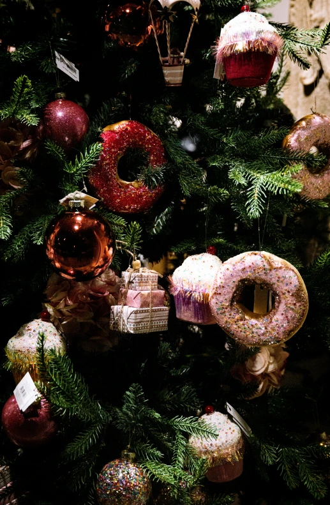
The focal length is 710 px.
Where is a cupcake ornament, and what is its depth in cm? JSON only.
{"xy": [247, 50], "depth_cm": 84.2}
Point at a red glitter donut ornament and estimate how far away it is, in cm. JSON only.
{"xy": [109, 165], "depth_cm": 89.4}
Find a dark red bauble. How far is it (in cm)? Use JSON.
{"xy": [80, 244], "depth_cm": 79.7}
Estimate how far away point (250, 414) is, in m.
0.917
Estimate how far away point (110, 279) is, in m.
0.891
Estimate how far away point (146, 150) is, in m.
0.908
